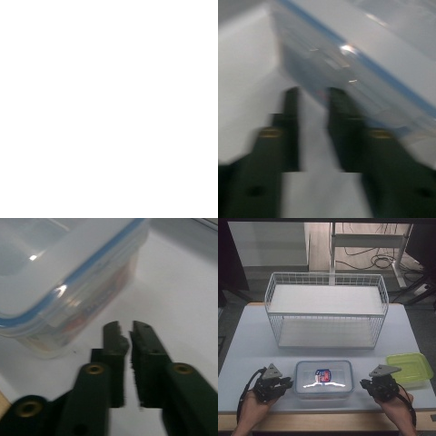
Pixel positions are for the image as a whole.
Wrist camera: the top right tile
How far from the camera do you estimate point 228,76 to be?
0.15m

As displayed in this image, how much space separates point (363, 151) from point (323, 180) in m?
0.06

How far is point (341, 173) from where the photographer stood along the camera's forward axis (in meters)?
0.13

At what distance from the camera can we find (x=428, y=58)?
19.8 cm

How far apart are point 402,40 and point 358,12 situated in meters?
0.05

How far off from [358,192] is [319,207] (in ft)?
0.09

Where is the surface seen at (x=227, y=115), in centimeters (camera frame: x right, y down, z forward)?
(-7.1, 0.5, 13.3)

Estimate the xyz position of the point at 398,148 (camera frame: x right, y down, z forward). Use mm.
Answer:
(25, 14, 74)

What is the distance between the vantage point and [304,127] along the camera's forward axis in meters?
0.14

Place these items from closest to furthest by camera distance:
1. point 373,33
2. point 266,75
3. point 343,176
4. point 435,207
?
point 435,207 < point 343,176 < point 266,75 < point 373,33

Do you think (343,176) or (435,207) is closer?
(435,207)

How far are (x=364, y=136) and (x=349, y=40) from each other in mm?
133

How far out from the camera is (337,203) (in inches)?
4.92

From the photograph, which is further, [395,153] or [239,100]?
[239,100]

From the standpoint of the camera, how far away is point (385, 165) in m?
0.07

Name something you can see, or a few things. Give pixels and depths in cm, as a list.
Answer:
- container [389, 58]: 18.9 cm

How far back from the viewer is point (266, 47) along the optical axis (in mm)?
167

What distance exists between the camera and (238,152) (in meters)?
0.12
